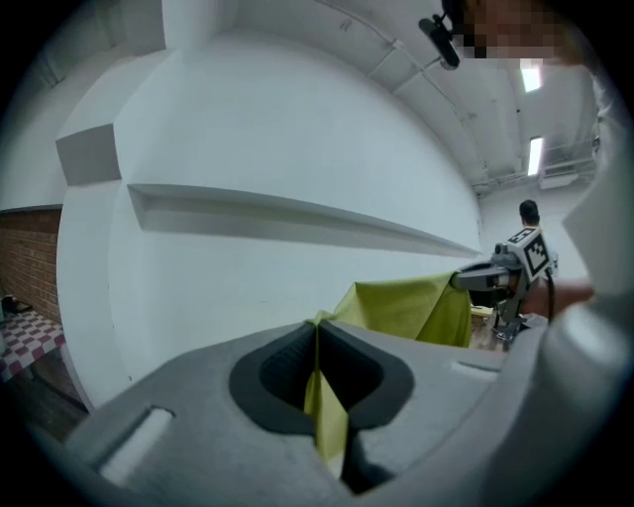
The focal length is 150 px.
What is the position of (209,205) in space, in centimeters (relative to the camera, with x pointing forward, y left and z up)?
(54.4, 45.8, 19.3)

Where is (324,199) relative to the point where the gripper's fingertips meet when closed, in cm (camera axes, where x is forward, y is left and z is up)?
(49.4, -2.3, 26.7)

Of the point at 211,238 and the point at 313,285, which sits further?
the point at 313,285

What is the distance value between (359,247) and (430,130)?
82.74 inches

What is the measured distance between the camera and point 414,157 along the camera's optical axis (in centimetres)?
101.6

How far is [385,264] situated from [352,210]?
526mm

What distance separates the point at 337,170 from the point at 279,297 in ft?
2.131

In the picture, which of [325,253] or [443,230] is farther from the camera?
[443,230]

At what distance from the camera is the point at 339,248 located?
0.815 m

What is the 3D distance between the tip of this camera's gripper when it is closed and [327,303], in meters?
0.703

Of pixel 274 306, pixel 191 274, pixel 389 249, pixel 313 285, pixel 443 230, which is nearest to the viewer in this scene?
pixel 191 274

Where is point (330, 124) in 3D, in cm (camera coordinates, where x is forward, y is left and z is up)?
(64.6, -7.1, 66.5)

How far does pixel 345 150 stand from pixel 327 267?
2.044 ft

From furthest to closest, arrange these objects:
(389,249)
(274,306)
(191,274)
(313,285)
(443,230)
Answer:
(443,230) > (389,249) > (313,285) > (274,306) > (191,274)

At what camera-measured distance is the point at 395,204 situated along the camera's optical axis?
823mm

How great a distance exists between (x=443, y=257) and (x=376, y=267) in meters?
1.208

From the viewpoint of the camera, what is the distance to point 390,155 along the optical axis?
851mm

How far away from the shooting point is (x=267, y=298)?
0.644 m

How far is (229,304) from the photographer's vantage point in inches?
22.43

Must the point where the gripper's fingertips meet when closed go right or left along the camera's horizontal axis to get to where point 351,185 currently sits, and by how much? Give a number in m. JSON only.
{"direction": "right", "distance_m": 0.156}

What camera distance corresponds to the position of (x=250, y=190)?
477 millimetres

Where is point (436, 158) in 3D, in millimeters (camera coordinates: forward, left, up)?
(1295, -1385, 1065)

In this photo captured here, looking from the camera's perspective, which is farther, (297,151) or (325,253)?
(325,253)

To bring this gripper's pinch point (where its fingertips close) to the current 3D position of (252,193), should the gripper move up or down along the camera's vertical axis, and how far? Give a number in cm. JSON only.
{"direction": "up", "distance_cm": 25.9}

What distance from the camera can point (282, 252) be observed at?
68.2cm

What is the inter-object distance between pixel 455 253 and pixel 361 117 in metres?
2.126

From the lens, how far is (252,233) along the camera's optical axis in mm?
624
